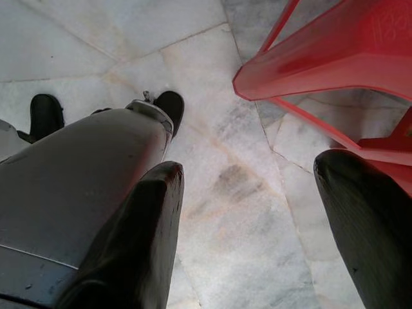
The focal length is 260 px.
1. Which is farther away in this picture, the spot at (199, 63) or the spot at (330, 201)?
The spot at (199, 63).
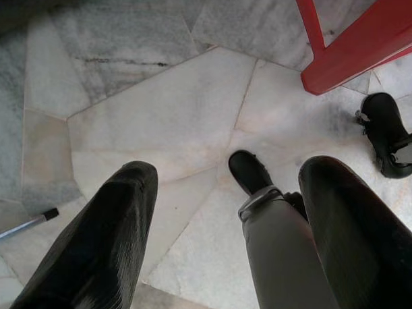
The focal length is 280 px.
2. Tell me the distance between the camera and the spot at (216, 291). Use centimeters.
Around 71.1 cm.
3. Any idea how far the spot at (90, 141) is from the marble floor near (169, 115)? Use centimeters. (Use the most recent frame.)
Around 21.4 cm.
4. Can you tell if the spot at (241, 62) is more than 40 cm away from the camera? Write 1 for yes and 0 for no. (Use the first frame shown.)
1
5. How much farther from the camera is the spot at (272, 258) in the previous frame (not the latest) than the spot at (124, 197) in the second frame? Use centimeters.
63.9 cm.
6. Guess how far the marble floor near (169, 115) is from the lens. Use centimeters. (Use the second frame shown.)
Around 66.1 cm.
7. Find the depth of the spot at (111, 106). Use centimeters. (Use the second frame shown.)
Around 67.6 cm.
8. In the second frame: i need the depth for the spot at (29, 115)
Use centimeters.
Around 70.7 cm.
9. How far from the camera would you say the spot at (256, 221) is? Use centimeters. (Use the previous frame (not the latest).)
Around 68.5 cm.
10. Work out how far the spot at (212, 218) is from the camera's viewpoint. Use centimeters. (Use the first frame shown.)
Around 68.2 cm.
